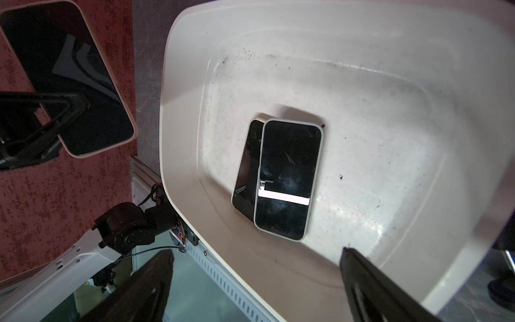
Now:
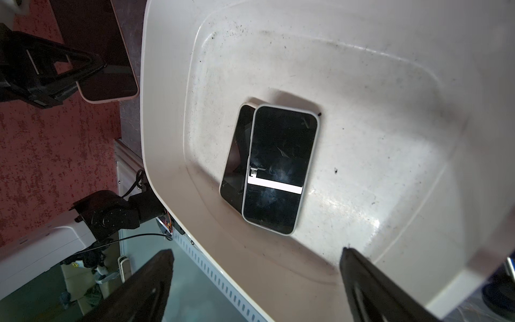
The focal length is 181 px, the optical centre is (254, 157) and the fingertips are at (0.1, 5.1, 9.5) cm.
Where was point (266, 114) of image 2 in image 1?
[274, 128]
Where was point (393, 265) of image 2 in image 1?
[399, 265]
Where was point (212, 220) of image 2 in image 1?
[226, 229]
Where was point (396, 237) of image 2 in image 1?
[401, 238]
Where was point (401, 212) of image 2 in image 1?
[404, 214]
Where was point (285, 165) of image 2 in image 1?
[293, 174]
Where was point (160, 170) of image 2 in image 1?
[176, 183]
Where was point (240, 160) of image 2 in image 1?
[250, 171]
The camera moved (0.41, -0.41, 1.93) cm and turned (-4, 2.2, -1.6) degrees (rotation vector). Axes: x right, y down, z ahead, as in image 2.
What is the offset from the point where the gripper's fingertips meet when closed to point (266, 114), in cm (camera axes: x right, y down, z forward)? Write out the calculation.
Match in image 1: (274, 128)
Lens distortion: small
Corrected for the turn = (274, 128) rotated by (4, -2.2, 1.6) degrees = (268, 115)
Disparity in x = 268 − 266 = 2 px, too small to triangulate
Depth ≈ 20.6 cm
Right of the camera ≈ 1.4 cm
Down from the camera ≈ -4.6 cm
Offset = (right, down, depth) − fingertips = (1.4, -4.6, 20.6) − (0.1, 5.1, 9.5) = (1.3, -9.7, 11.1) cm
Between the fingers? no
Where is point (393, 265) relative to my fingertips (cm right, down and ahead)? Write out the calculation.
Match in image 1: (399, 265)
Lens distortion: small
Corrected for the turn = (399, 265) rotated by (4, -2.2, 1.6) degrees = (380, 249)
Disparity in y = 249 − 265 = -16 px
Pixels from centre = 249 − 157 = 92 px
Depth = (focal length × move down − pixels from centre × move ahead) / disparity = (181 × (-0.41) − 92 × 1.93) / (-16) = (-74.21 − 177.56) / (-16) = -251.77 / (-16) = 15.7 cm
Right of the camera ≈ 12.1 cm
Down from the camera ≈ 8.7 cm
Offset = (right, down, depth) − fingertips = (12.1, 8.7, 15.7) − (0.1, 5.1, 9.5) = (12.0, 3.6, 6.2) cm
Between the fingers? no
